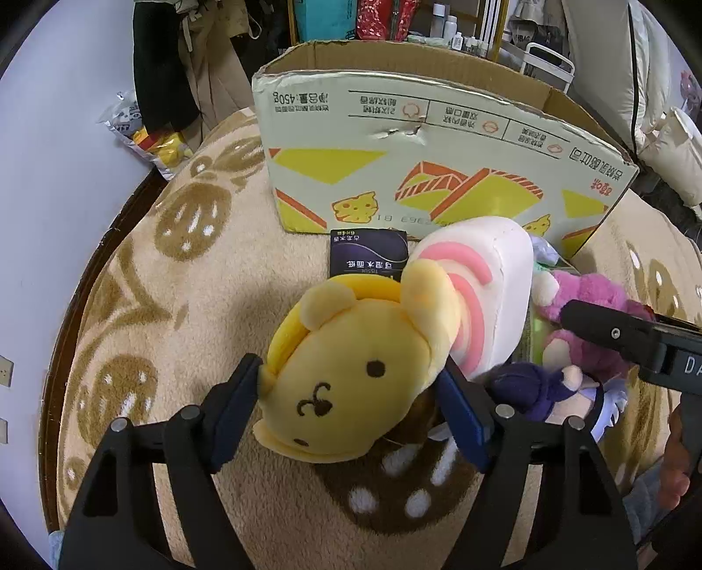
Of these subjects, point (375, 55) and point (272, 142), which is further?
point (375, 55)

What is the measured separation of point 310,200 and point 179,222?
14.8cm

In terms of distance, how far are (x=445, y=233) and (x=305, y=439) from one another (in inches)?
3.96

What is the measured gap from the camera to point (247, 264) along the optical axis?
18.4cm

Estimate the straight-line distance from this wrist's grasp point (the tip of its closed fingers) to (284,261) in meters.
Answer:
0.08

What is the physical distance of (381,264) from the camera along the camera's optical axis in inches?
5.86

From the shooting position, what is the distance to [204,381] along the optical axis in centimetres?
14.2

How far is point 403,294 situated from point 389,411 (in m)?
0.04

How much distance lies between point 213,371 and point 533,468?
0.21m

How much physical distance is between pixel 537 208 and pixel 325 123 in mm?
140

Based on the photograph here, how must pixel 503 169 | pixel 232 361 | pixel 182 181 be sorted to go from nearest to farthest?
pixel 503 169
pixel 232 361
pixel 182 181

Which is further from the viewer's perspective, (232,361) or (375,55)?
(375,55)

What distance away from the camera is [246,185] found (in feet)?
0.76

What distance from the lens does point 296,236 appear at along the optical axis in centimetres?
19.0

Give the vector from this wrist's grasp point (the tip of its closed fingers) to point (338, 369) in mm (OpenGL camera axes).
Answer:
(-3, 6, 41)

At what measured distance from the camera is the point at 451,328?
0.09 m

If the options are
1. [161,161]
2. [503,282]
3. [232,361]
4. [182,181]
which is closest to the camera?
[503,282]

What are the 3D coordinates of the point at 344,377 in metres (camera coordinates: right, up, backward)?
(-0.001, -0.031, -0.089)

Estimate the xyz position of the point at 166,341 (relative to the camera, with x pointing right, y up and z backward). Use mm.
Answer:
(-130, -40, -160)

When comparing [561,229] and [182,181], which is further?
[182,181]

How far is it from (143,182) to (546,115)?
47.97 inches

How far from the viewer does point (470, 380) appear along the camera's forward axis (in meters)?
0.11

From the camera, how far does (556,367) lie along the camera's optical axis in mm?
100

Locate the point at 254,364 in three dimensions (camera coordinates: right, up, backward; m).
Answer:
(-0.037, -0.031, -0.100)

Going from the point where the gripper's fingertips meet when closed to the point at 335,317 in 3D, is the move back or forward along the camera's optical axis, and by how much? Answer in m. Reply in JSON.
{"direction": "back", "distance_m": 0.038}

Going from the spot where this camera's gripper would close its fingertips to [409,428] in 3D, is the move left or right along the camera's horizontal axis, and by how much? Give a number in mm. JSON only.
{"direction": "right", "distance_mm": 34}

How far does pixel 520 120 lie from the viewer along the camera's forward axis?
0.301 ft
